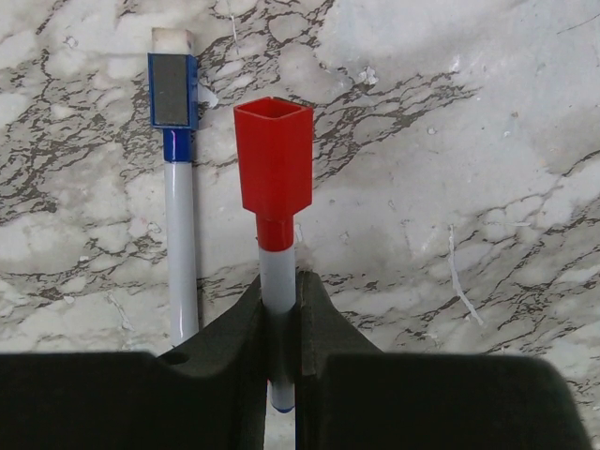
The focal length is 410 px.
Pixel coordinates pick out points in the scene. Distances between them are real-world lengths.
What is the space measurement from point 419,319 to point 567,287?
5.9 centimetres

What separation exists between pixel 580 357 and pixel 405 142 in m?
0.115

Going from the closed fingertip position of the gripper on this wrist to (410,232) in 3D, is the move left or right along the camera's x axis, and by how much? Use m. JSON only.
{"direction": "right", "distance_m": 0.046}

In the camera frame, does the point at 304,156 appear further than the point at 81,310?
No

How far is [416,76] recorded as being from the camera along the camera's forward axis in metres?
0.138

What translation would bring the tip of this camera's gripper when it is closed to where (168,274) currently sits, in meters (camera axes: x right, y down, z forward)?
(-0.042, -0.003, -0.003)

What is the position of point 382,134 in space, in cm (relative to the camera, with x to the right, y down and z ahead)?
(2.9, -3.2, 14.2)

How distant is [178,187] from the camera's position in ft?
0.450

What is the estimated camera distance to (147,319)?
15.5cm

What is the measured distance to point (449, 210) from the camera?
14.8 centimetres

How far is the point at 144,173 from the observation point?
0.143 m

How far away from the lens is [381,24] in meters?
0.134

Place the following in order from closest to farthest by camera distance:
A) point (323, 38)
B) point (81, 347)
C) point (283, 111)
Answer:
1. point (283, 111)
2. point (323, 38)
3. point (81, 347)

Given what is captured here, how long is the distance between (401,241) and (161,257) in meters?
0.089

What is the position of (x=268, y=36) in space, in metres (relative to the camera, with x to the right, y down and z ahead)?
(-0.010, -0.062, 0.135)

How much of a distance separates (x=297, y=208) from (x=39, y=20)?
111 mm

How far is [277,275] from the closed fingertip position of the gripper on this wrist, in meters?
0.046

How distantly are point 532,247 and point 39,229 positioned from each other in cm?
18.2

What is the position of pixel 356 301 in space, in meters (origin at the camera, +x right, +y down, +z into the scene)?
(0.022, 0.029, 0.155)

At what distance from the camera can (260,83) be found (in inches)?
5.42

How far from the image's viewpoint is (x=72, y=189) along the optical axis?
144 millimetres

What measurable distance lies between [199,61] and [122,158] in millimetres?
43

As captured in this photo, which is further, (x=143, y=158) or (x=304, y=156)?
(x=143, y=158)

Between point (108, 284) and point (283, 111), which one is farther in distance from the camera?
point (108, 284)

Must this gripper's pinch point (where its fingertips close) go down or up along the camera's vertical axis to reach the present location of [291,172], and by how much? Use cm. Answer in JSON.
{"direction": "up", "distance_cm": 3.2}

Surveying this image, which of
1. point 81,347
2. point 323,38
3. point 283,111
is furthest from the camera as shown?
point 81,347

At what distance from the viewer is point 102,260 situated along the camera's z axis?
15.0 cm
